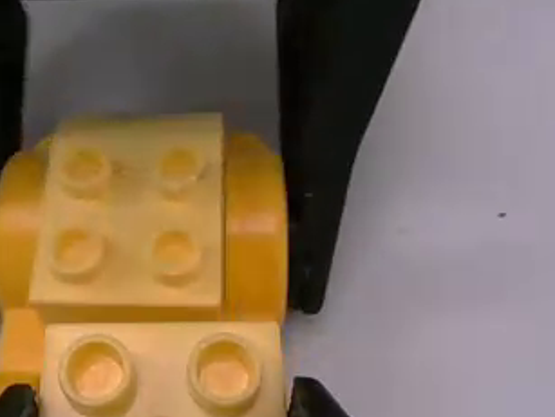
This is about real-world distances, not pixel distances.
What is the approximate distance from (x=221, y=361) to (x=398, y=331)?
0.226 feet

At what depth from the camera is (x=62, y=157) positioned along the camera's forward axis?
118mm

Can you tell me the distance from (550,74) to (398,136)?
4.5cm

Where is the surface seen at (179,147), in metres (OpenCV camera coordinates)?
(-0.017, -0.010, 0.119)

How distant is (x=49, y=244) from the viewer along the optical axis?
109 mm

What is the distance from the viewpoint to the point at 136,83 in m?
0.19

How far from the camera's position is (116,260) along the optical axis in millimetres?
109

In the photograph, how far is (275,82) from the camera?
0.621ft

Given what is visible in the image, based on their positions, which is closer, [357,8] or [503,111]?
[357,8]

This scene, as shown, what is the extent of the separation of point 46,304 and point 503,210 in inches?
4.34

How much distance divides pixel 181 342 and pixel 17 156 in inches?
2.22

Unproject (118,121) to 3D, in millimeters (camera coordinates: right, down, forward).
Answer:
(-29, -16, 124)

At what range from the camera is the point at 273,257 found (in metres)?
0.12

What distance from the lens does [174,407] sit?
0.09 metres

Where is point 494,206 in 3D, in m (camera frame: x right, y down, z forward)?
(0.049, -0.001, 0.174)

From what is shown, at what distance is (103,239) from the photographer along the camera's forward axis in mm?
110

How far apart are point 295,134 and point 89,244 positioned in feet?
0.16

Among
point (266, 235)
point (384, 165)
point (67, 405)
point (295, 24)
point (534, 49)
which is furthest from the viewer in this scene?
point (534, 49)

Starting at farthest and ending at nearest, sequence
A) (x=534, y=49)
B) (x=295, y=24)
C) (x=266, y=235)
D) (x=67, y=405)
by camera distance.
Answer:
(x=534, y=49), (x=295, y=24), (x=266, y=235), (x=67, y=405)

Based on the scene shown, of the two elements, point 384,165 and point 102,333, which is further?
point 384,165

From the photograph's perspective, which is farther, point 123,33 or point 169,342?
point 123,33

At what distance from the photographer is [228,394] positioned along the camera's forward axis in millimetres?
95

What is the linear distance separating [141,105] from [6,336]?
85mm
